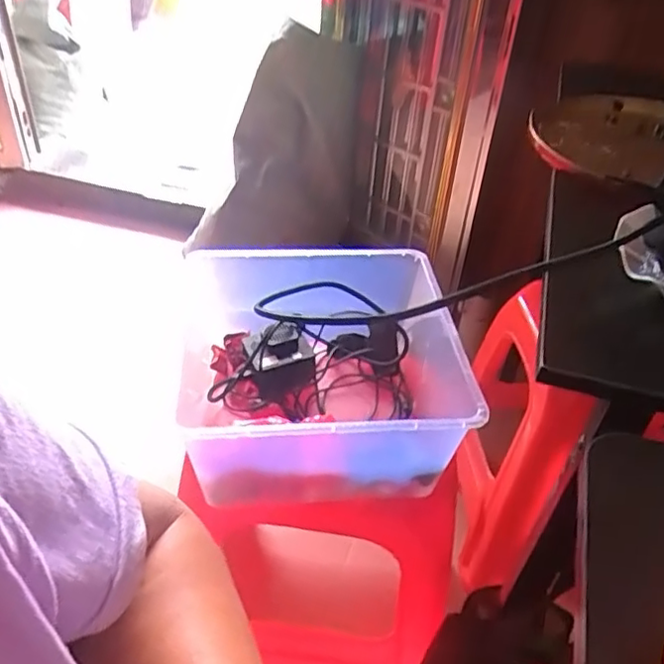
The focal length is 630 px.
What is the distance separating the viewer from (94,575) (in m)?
0.255

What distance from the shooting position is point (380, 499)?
0.703 metres

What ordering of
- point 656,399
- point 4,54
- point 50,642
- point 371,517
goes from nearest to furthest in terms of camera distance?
point 50,642 < point 656,399 < point 371,517 < point 4,54

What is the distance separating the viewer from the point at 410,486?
0.677m

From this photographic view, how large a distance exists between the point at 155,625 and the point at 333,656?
67.2 cm

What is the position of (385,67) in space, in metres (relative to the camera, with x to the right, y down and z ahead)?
(0.112, -0.558, 1.339)

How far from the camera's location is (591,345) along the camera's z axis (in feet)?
2.008

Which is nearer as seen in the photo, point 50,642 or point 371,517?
point 50,642

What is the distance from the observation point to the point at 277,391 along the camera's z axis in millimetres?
792

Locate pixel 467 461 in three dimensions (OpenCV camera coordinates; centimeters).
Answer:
(23.7, 22.6, 110.9)

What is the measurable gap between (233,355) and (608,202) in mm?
486

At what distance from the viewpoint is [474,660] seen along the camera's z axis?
76.1 centimetres

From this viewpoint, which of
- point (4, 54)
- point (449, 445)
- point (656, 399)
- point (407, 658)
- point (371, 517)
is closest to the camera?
point (656, 399)

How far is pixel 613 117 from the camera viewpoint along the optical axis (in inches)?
33.08

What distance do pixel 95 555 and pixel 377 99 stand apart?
1.334m

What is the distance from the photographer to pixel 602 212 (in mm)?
749

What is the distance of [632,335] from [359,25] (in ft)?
3.365

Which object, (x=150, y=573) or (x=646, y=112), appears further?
(x=646, y=112)

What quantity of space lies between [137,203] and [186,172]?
0.190m

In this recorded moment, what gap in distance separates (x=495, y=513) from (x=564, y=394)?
0.908ft

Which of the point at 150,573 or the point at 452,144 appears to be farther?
the point at 452,144

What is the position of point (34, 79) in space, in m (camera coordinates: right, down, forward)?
(-1.030, -0.872, 2.191)

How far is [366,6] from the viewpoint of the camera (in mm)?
1268
